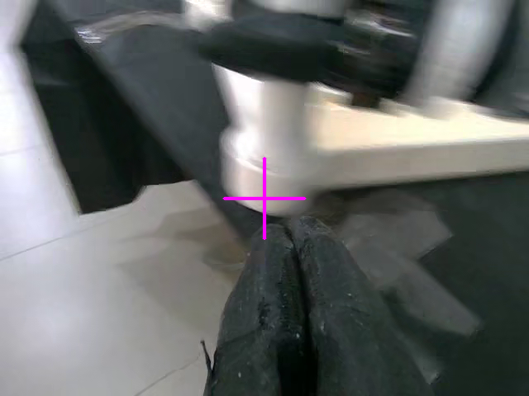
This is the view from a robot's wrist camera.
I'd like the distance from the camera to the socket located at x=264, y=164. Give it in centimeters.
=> The socket located at x=264, y=164 sits about 20.6 cm away.
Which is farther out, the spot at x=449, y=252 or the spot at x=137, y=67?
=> That's the spot at x=137, y=67.
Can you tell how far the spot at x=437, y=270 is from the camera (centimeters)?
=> 21.4 cm, roughly.
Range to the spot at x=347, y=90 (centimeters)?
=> Roughly 15.5 cm from the viewpoint.
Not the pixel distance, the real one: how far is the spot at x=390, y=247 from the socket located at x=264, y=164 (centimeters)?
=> Estimated: 10.0 cm.
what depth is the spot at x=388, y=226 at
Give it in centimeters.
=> It's roughly 23.7 cm from the lens.
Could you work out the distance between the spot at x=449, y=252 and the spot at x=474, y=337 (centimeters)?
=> Roughly 5.9 cm in a straight line.
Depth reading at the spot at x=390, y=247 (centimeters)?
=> Close to 22.4 cm.
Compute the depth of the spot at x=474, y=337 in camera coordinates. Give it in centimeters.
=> Roughly 18.3 cm from the viewpoint.
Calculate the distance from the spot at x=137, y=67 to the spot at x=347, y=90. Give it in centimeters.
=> ~29.7 cm
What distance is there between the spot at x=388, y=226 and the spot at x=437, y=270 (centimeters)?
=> Just about 4.3 cm.
